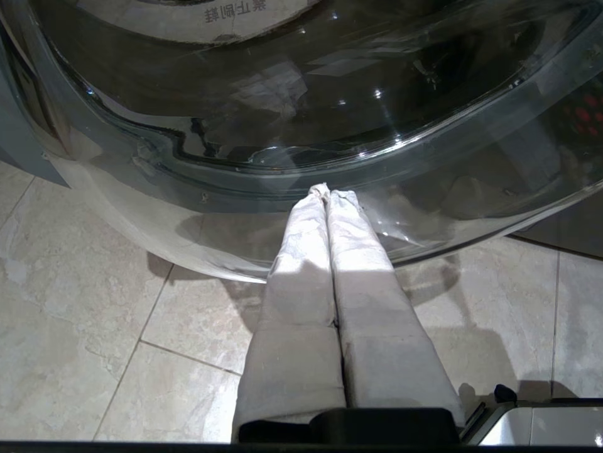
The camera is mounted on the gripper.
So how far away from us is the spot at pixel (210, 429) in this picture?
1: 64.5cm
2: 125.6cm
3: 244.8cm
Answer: 1: 64.5cm
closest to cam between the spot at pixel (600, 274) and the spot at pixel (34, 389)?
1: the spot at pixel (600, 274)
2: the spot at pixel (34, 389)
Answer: 2: the spot at pixel (34, 389)
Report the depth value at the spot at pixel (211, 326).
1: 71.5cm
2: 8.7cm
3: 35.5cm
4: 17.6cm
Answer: 1: 71.5cm
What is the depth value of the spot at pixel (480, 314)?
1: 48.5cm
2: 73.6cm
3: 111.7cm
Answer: 2: 73.6cm
